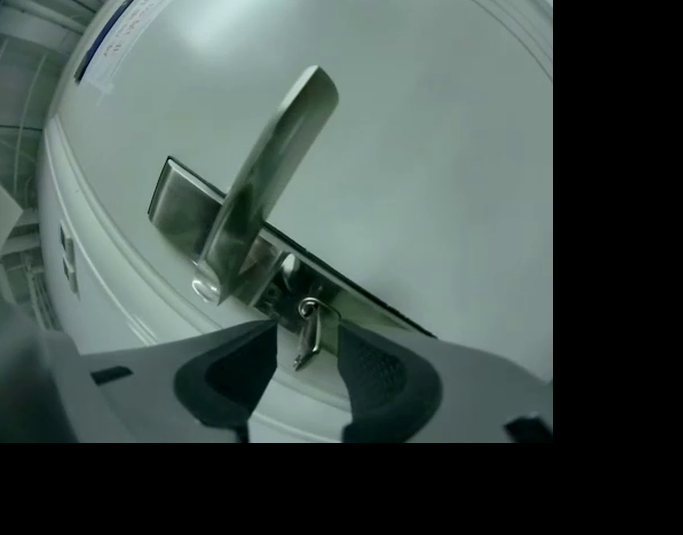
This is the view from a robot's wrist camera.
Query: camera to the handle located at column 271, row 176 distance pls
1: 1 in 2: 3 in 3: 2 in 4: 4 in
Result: 2
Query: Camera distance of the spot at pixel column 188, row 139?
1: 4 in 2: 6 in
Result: 2
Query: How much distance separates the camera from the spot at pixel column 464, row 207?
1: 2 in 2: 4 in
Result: 2
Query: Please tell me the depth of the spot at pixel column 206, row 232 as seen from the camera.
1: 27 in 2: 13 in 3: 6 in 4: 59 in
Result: 3
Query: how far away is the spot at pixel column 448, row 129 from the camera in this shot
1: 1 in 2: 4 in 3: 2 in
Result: 2
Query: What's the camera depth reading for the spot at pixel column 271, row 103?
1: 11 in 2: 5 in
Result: 2
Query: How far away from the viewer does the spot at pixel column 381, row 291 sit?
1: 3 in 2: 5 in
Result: 2
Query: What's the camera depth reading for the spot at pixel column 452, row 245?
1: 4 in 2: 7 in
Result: 1
